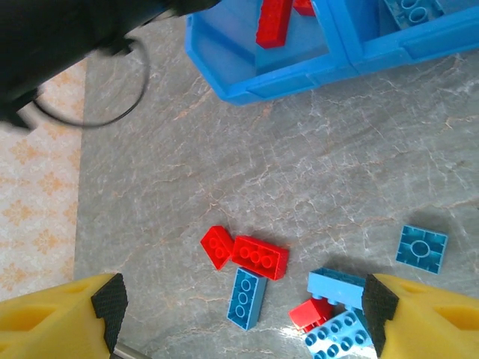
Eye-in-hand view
**Question:** In standard image pixel coordinates, would the check x(the light blue brick @ (343,288)) < x(the blue square brick @ (421,248)) pass?
**Answer:** yes

**Question:** Pulling the light blue brick @ (343,288) to centre it in the picture: is the leading edge its left or right side?
**Answer:** left

